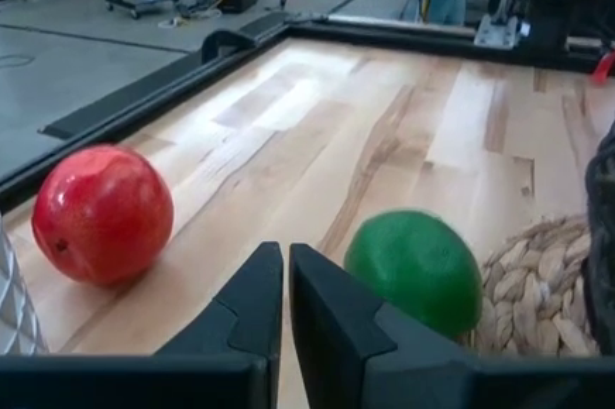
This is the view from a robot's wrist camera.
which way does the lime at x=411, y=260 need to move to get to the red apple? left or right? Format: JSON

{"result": "left"}

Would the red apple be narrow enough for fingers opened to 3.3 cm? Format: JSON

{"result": false}

